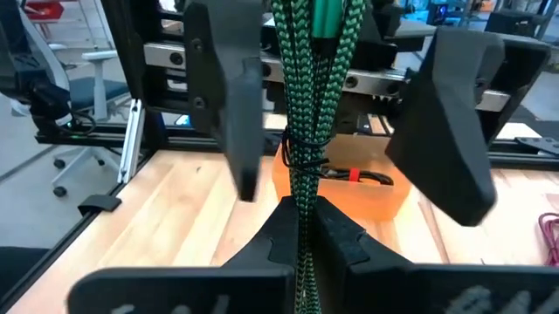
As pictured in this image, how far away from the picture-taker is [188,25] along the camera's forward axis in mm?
111

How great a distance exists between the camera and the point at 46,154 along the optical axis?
2.082 m

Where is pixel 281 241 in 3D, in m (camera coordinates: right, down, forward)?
(0.001, 0.020, 0.069)

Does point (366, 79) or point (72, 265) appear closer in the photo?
point (366, 79)

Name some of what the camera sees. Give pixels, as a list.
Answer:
- black tie [306,143]
- orange bin [350,174]

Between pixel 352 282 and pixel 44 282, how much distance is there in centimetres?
40.8

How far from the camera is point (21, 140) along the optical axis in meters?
2.266

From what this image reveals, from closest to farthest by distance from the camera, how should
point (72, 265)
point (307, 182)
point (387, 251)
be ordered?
point (387, 251) < point (307, 182) < point (72, 265)

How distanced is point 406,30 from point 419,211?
0.626 meters

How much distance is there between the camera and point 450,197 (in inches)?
3.40

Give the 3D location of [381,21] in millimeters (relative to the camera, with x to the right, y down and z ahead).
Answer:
(51, -67, 136)

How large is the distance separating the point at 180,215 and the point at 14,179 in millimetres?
2141

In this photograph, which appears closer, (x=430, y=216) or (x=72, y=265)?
(x=72, y=265)

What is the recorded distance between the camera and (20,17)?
1.629 ft

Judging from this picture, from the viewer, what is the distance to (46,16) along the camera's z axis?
399.3cm

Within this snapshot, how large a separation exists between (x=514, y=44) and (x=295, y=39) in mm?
125

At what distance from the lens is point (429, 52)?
111 mm

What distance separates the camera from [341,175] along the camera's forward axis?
0.436 metres
